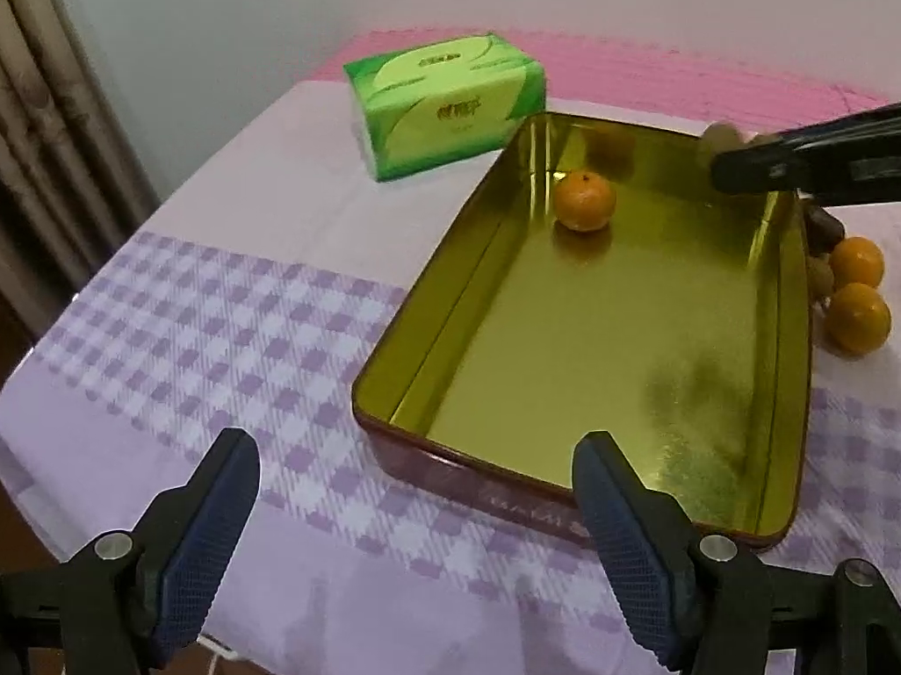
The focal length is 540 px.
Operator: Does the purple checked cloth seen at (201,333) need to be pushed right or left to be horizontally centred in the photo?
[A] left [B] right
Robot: B
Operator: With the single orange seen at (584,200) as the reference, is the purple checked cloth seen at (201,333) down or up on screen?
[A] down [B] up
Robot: A
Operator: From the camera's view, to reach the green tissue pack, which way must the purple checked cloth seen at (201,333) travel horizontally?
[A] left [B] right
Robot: B
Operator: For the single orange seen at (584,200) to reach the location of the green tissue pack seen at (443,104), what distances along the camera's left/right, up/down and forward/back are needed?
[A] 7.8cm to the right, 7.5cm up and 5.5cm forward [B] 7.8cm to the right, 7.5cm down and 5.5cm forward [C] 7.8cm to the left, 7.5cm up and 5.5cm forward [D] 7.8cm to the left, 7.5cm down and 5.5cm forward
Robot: C
